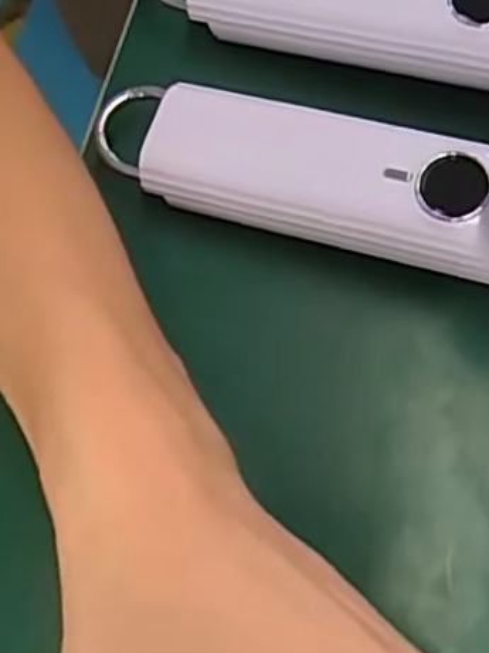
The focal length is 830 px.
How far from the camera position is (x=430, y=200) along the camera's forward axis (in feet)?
0.77

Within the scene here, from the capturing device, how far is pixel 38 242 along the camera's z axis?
22.7 centimetres

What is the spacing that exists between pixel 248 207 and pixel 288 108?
35mm

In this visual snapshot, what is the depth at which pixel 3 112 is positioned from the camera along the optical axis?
0.25 m

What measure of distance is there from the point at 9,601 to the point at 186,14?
202mm

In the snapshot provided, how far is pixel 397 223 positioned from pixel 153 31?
123 millimetres

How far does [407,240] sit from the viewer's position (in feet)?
0.79

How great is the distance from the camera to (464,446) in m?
0.26

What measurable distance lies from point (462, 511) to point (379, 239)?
0.09 metres

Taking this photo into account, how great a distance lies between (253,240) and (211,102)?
0.152 ft

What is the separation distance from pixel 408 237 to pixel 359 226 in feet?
0.05

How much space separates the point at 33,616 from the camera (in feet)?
0.89

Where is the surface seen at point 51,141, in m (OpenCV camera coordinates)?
(-0.056, -0.055, 0.255)

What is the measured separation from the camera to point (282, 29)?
275mm

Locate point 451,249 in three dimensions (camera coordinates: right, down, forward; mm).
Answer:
(60, -22, 235)

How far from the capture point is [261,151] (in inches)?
10.29

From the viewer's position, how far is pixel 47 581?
273mm

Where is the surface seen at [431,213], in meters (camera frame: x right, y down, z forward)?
(0.054, -0.032, 0.233)
